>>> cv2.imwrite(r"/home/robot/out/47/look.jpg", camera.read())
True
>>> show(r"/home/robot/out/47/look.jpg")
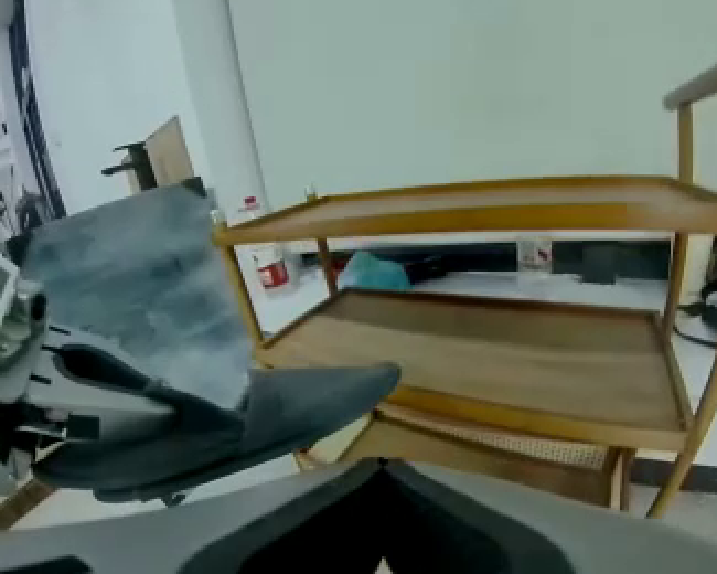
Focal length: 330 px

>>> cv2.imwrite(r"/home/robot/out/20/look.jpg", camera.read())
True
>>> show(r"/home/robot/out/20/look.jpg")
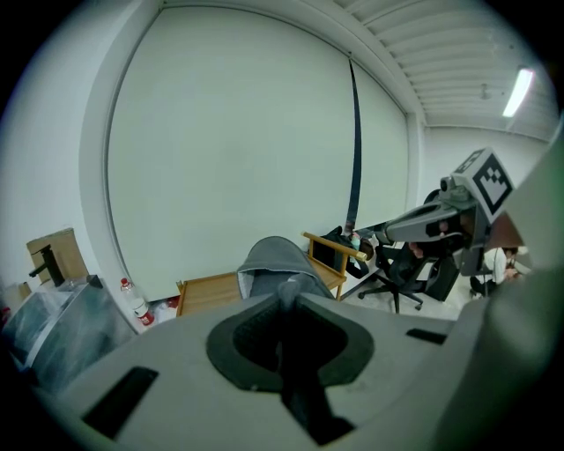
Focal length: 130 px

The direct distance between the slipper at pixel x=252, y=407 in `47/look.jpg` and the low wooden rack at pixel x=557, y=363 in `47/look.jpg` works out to 374 millimetres.
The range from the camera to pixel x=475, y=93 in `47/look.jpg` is 621 millimetres.
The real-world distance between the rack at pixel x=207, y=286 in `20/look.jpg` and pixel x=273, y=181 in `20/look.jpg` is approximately 642 millimetres.
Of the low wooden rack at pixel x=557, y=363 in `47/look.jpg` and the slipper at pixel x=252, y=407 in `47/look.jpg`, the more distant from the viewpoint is the low wooden rack.
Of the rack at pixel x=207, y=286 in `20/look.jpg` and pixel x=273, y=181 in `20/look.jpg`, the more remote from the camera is pixel x=273, y=181 in `20/look.jpg`.
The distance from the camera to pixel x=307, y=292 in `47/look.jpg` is 1028 millimetres.
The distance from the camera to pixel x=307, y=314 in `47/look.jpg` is 686 millimetres.
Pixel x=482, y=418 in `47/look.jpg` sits 338 millimetres from the camera.
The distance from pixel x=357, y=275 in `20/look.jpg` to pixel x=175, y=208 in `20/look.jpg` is 1243 millimetres.
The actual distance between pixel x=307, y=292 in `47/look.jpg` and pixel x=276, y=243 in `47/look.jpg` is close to 175 millimetres.
